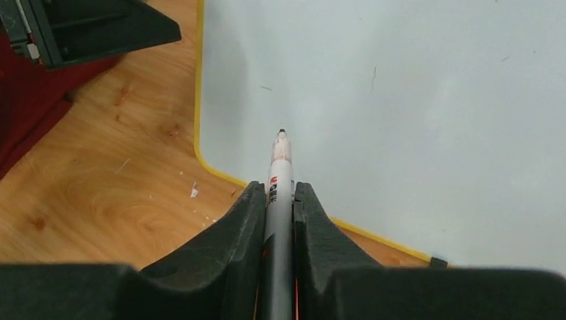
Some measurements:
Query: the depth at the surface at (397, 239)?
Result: 362 mm
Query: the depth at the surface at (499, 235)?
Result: 321 mm
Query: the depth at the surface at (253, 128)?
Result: 372 mm
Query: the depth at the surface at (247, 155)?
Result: 389 mm
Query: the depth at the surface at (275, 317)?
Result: 98 mm
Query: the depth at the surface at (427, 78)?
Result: 289 mm
